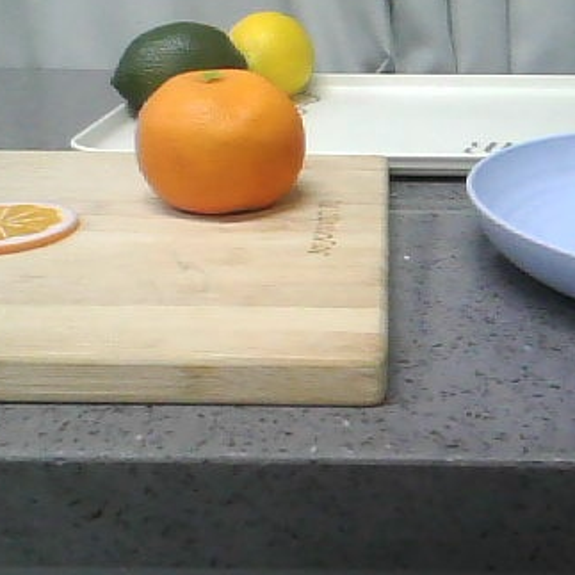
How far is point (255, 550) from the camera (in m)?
0.255
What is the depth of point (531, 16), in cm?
80.6
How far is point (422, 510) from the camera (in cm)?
24.8
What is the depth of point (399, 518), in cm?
25.0
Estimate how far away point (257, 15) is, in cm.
80.7
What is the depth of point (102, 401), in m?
0.265
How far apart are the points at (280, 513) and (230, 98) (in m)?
0.190
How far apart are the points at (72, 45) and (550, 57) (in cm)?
45.4
